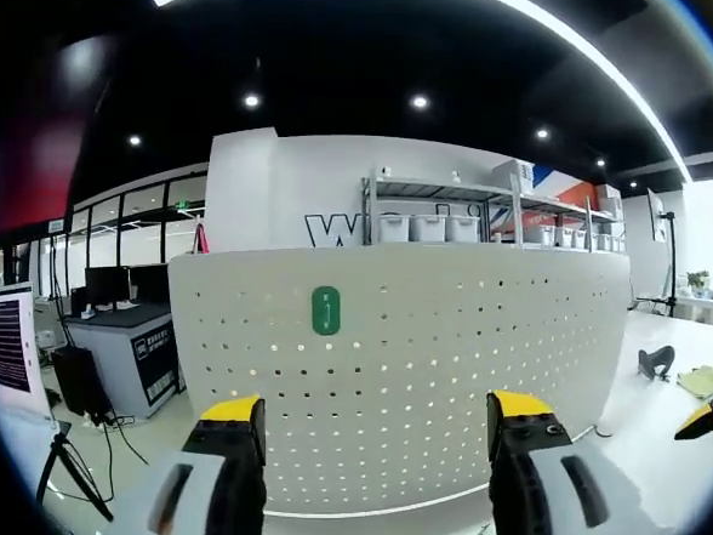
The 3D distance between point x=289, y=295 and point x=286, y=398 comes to 105 millimeters.
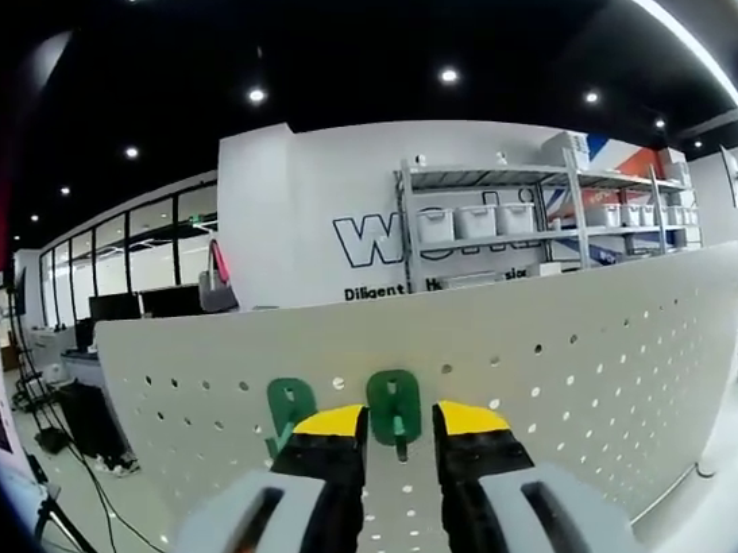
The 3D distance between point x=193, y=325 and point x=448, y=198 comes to 2672 millimeters.
